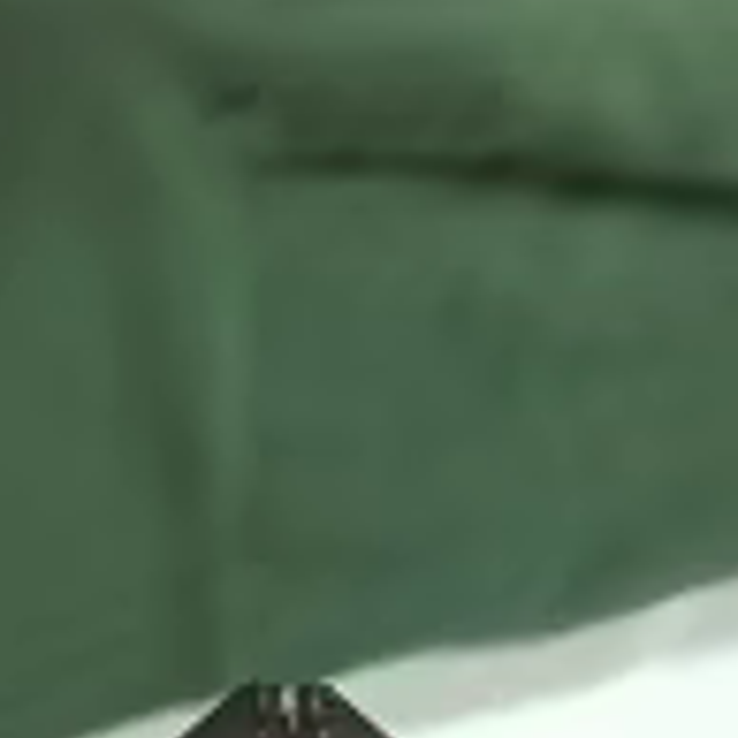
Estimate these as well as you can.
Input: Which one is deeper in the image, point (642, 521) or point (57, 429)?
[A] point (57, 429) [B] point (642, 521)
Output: B
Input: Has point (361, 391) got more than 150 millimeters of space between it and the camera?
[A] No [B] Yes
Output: B
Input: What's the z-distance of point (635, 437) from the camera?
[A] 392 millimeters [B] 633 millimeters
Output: A
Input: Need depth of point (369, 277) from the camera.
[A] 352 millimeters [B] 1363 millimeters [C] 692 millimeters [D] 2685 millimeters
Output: A
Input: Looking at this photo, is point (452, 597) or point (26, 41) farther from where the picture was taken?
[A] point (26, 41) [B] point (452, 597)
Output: B
